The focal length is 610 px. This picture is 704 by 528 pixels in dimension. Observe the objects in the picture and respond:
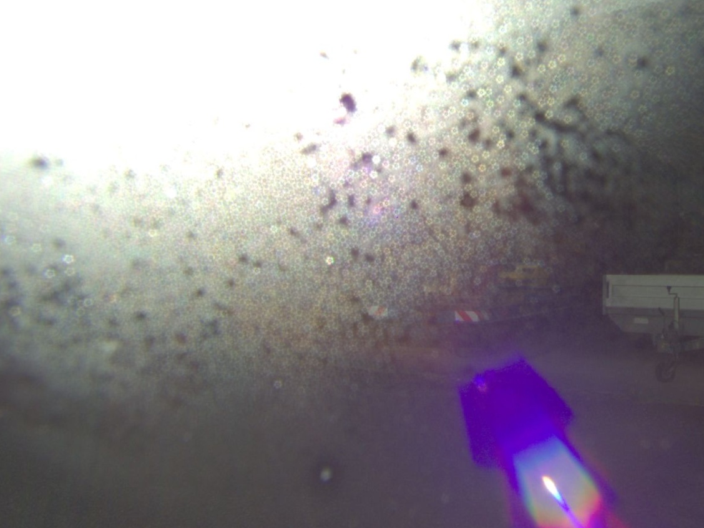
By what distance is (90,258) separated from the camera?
1794cm

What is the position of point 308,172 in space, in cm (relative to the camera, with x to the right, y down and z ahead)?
(-157, -330, 2321)

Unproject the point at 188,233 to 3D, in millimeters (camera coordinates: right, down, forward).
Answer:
(-5945, -1110, 23293)

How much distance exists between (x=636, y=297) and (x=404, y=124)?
9.99 m

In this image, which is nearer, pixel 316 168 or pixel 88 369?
pixel 88 369

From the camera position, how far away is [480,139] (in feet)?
56.3

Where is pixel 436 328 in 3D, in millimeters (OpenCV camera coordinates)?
(1244, 904, 8856)

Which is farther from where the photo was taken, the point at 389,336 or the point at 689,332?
the point at 389,336

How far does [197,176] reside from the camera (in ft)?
83.3

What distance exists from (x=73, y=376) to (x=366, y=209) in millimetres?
4608

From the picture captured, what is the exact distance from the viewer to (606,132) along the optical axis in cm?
1542

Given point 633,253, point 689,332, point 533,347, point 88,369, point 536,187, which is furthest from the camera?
point 536,187

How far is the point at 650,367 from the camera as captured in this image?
757 centimetres

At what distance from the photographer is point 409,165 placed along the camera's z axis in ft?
64.8

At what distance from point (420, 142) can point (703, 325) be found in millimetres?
11649

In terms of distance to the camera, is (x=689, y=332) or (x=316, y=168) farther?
(x=316, y=168)

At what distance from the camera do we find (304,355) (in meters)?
9.01

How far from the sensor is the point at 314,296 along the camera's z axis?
10.7m

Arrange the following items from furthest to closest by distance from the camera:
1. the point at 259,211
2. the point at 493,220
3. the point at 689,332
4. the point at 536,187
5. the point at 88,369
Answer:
1. the point at 259,211
2. the point at 536,187
3. the point at 493,220
4. the point at 88,369
5. the point at 689,332

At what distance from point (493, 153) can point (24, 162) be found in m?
18.4

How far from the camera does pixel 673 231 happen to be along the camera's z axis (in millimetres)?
18465

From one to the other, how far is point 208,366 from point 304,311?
126 inches

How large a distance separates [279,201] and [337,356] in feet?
69.1
